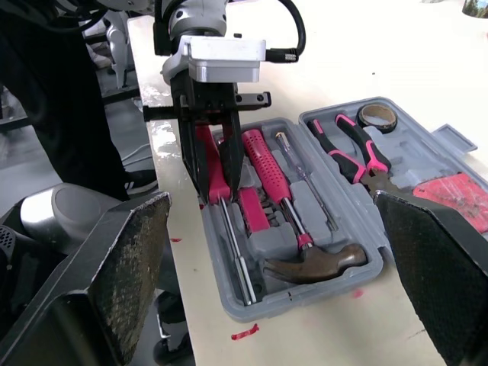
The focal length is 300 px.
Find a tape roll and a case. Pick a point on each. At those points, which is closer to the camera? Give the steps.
Tape roll: pixel (376, 115), depth ≈ 33.9 cm
Case: pixel (268, 245), depth ≈ 23.1 cm
Compare the depths: 23.1 < 33.9
Closer: case
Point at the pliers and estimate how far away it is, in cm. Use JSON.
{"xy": [370, 155], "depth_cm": 28.6}
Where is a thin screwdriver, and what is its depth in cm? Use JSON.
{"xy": [305, 179], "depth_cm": 28.1}
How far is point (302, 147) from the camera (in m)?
0.299
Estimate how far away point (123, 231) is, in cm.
6.7
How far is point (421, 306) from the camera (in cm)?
7.7
